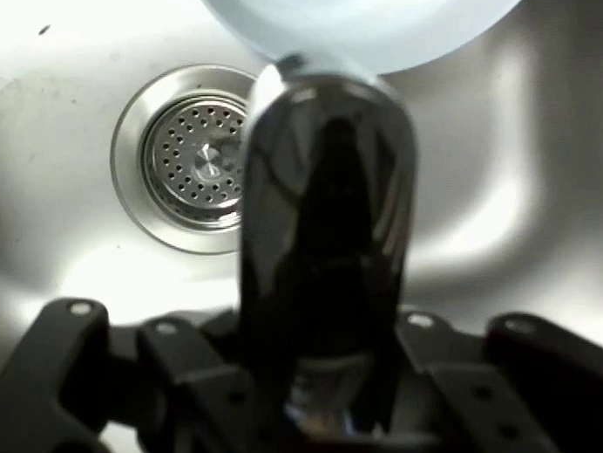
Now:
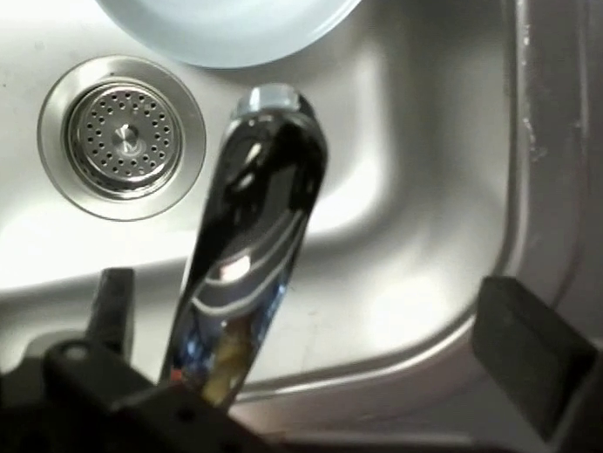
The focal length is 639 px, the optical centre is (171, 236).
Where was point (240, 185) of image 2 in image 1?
moved
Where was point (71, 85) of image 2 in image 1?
[150, 100]
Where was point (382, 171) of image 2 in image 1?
[524, 195]
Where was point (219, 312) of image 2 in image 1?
moved
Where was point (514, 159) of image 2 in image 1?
out of view
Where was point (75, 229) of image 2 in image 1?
[152, 264]
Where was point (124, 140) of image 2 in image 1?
[208, 161]
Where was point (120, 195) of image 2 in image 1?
[203, 225]
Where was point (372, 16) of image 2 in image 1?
[517, 13]
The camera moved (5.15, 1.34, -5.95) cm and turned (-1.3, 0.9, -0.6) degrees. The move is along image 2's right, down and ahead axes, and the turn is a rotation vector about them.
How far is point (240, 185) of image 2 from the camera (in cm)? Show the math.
In image 1: it moved, so can't triangulate
Depth by eye ≈ 15.2 cm
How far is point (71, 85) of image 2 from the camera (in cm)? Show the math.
In image 1: (150, 100)
Lens distortion: small
Corrected for the turn = (150, 100) rotated by (1.3, -0.9, 0.6) degrees = (141, 84)
Disparity in x = 141 - 71 = 70 px
Pixels from centre = 141 - 171 = -30 px
Depth = (focal length * move right - pixels from centre * move ahead) / disparity = (639 * 5.15 - (-30) * (-5.95)) / 70 = (3290.85 - 178.5) / 70 = 3112.35 / 70 = 44.5 cm
